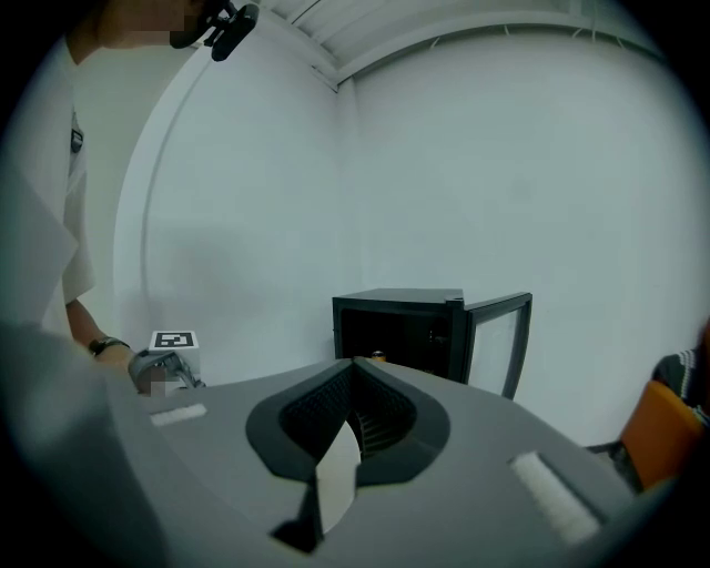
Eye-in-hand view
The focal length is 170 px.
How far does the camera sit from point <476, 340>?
31.1cm or so.
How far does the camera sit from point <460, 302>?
30.8cm or so.
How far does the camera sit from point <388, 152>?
84.3cm or so.
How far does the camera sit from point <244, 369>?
54.4cm or so.
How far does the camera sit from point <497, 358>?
46.7cm or so.
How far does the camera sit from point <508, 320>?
41.4cm or so.
